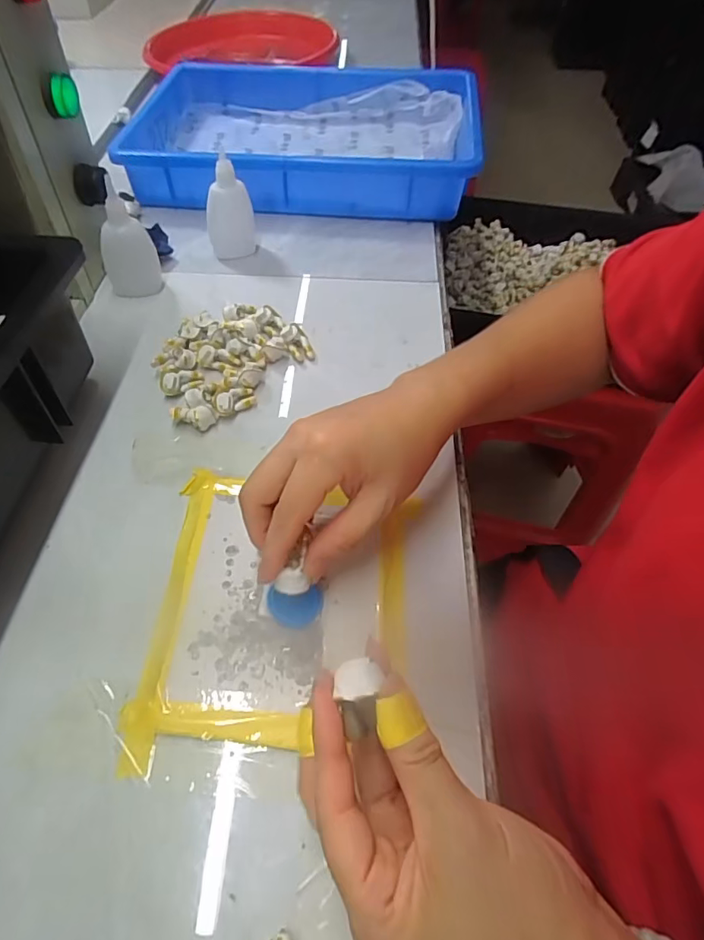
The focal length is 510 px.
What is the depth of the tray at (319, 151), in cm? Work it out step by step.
Opposite edges: (113, 140), (484, 149)
True size ~ 41.1 cm
Size in pixels = sqrt((484 - 113)**2 + (149 - 140)**2) = 371 px
Depth = focal length * true size / size in pixels = 510 * 41.1 / 371 = 56.5 cm
